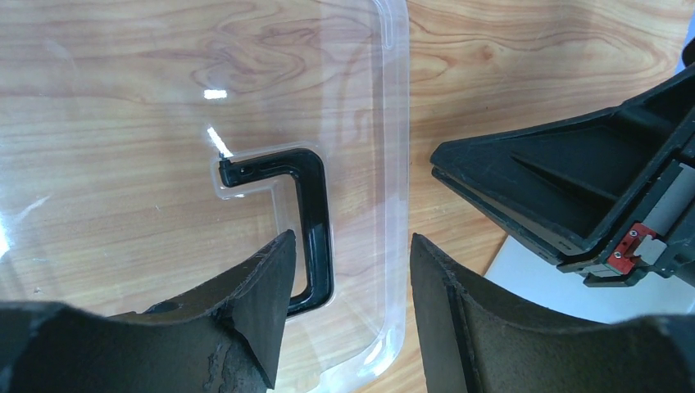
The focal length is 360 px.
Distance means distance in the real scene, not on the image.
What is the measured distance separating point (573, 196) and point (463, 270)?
81 millimetres

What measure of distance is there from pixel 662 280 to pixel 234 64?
0.792ft

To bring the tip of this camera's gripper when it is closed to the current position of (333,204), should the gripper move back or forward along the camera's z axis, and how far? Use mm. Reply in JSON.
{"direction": "forward", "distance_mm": 34}

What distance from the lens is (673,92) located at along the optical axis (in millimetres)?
142

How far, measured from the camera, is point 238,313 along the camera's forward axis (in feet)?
0.249

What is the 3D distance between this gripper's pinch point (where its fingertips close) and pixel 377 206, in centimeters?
5.4

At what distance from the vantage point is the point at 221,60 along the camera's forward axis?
0.447 ft

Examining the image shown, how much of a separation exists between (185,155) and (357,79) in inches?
3.31

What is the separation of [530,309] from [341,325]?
155mm

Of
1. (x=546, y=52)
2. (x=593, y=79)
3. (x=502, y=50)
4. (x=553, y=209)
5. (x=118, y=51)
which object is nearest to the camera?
(x=118, y=51)

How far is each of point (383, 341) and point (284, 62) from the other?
185mm

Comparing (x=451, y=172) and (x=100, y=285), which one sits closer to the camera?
(x=100, y=285)

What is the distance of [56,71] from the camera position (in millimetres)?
113

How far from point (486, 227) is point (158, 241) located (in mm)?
209

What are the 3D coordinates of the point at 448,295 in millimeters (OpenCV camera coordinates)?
(24, 24, 89)

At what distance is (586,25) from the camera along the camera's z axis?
0.243 m

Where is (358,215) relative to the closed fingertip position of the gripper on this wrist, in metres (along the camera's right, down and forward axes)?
(0.004, -0.009, 0.045)

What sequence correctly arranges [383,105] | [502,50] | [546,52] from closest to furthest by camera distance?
[383,105], [502,50], [546,52]

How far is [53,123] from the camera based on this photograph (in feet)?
0.383

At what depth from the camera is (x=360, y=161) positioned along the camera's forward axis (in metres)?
0.184

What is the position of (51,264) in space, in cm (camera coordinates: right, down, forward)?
(-11.1, 2.4, 12.9)

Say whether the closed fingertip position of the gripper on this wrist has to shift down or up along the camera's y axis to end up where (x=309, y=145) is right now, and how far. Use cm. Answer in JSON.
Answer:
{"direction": "up", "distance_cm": 4.3}

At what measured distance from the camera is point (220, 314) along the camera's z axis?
2.74 inches

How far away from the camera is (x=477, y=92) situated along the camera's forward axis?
0.211 meters

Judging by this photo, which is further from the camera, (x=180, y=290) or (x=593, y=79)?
(x=593, y=79)

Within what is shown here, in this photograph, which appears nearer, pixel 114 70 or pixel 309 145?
pixel 114 70

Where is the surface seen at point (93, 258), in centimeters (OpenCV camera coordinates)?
(-10.1, 2.3, 13.5)
